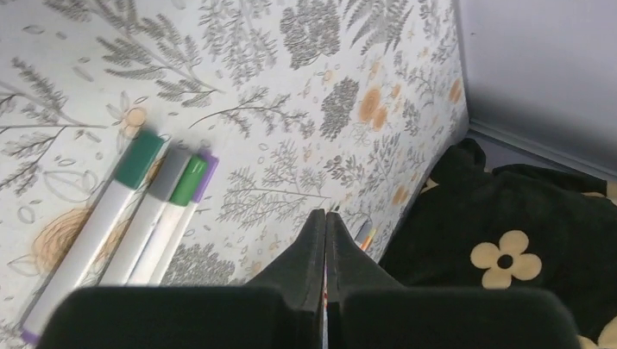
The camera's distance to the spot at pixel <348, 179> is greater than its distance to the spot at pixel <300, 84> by 146 mm.
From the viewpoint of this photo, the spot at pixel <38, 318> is 197 mm away.
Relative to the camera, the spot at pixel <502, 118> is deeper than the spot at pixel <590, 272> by 202 mm.
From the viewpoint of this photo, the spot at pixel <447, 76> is 556 mm away.
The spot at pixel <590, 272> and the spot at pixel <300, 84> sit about 565 mm from each other.
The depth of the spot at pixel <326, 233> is 116 mm.
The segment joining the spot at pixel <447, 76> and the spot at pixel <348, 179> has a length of 261 mm.
